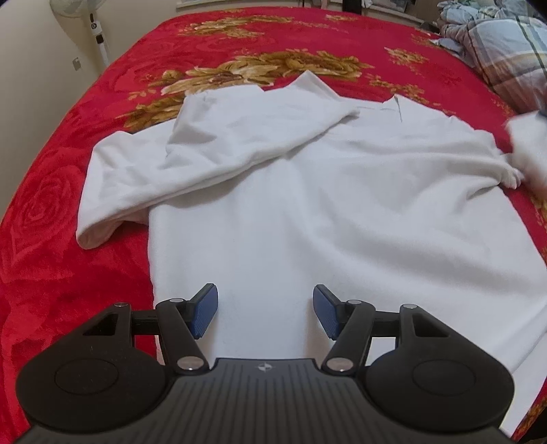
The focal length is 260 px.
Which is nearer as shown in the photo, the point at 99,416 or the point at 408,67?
the point at 99,416

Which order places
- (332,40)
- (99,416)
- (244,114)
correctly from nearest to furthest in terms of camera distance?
(99,416) < (244,114) < (332,40)

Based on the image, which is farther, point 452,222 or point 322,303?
point 452,222

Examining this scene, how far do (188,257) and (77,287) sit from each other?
115 millimetres

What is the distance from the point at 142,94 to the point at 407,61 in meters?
0.70

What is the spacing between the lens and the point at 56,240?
0.659 ft

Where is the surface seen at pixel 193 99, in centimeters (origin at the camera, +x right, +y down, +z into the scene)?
(-8.7, -15.3, 26.6)

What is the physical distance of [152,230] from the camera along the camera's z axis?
0.619 ft

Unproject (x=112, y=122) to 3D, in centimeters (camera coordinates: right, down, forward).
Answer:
(-24.1, -16.7, 32.1)

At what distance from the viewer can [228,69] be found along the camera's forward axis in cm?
42.3

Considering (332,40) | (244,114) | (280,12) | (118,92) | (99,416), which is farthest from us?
(280,12)

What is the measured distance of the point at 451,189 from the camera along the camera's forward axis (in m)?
0.22

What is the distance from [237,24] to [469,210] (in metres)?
0.94

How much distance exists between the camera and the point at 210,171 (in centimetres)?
20.9

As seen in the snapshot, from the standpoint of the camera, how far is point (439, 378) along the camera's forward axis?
0.05 metres

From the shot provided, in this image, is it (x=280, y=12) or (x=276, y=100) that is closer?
(x=276, y=100)

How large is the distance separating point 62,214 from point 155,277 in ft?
0.55

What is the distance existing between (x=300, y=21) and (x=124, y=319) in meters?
1.09

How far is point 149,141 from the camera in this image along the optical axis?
256 millimetres

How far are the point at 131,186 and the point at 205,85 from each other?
0.892 ft

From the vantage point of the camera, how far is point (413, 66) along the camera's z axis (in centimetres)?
52.1

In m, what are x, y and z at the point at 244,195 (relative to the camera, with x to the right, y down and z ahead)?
(-0.019, -0.027, 0.213)

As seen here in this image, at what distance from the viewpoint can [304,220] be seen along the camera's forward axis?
20.0 centimetres
